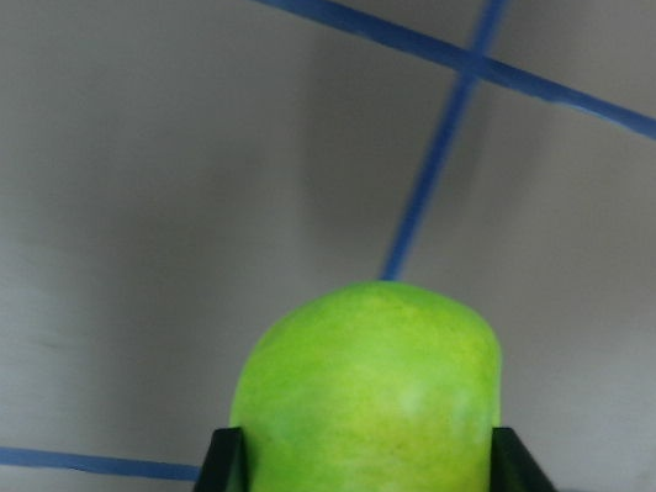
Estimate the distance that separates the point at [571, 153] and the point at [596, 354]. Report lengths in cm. The straight-line distance between the point at [571, 153] and the point at [596, 354] is 12.7 cm.
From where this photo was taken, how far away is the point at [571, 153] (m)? The point at [571, 153] is at a depth of 0.301 m.
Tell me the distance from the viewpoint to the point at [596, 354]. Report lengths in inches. Seen from the camera, the point at [596, 354] lies at a depth of 13.7 in.
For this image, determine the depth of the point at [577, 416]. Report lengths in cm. From the lens, the point at [577, 416] is about 35.8 cm away.
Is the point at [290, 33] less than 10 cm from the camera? no
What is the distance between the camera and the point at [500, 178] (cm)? Relative to the camera, the point at [500, 178] sits at a depth of 29.5 cm.
